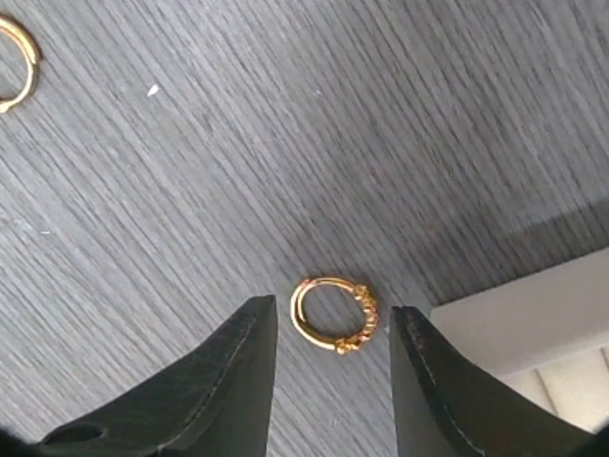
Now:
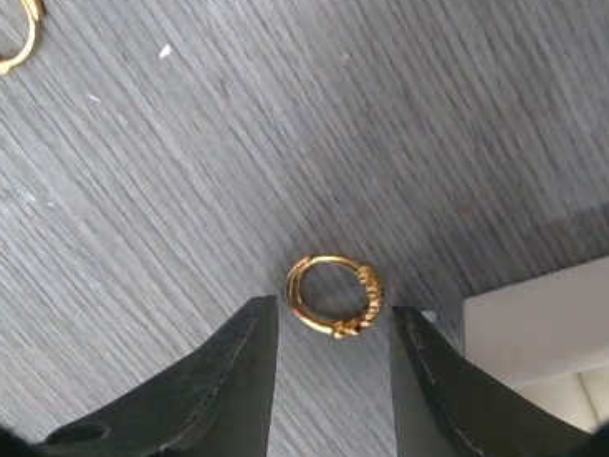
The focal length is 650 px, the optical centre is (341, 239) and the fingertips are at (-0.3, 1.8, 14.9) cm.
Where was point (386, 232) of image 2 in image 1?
[359, 249]
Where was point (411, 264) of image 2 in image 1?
[383, 278]
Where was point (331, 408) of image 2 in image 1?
[314, 415]
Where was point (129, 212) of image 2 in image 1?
[121, 238]
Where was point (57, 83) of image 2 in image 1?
[52, 121]
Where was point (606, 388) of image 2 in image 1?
[564, 384]
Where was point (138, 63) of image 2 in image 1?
[128, 101]
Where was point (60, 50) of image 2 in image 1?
[55, 91]
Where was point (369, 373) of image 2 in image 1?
[348, 380]
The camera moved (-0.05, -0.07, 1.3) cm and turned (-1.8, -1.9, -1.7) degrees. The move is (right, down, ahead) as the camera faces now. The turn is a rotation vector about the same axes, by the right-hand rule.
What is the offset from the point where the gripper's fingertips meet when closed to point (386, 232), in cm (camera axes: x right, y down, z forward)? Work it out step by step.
Same point in image 1: (359, 249)
Lens distortion: small
Without the rotation = (359, 249) rotated by (1.8, 1.9, 1.7) degrees = (381, 229)
Disparity in x = 381 - 386 = -5 px, too small to triangulate
Estimated depth ≈ 14.1 cm
Right of the camera = (x - centre x) × depth / focal length = (386 - 341) × 14.1 / 650 = 1.0 cm
Down from the camera = (y - centre y) × depth / focal length = (232 - 239) × 14.1 / 650 = -0.2 cm
Offset = (right, down, depth) - fingertips = (1.0, -0.2, 14.1) - (-0.3, 1.8, 14.9) = (1.3, -2.0, -0.8) cm
If I closed now, would that point be between the fingertips? no
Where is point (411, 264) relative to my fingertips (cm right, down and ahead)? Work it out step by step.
Same point in image 1: (383, 278)
Lens distortion: small
Without the rotation = (383, 278) rotated by (1.8, 1.9, 1.7) degrees = (404, 259)
Disparity in x = 404 - 411 = -7 px, too small to triangulate
Estimated depth ≈ 14.3 cm
Right of the camera = (x - centre x) × depth / focal length = (411 - 341) × 14.3 / 650 = 1.5 cm
Down from the camera = (y - centre y) × depth / focal length = (264 - 239) × 14.3 / 650 = 0.6 cm
Offset = (right, down, depth) - fingertips = (1.5, 0.6, 14.3) - (-0.3, 1.8, 14.9) = (1.8, -1.2, -0.6) cm
If I closed now, would that point be between the fingertips? maybe
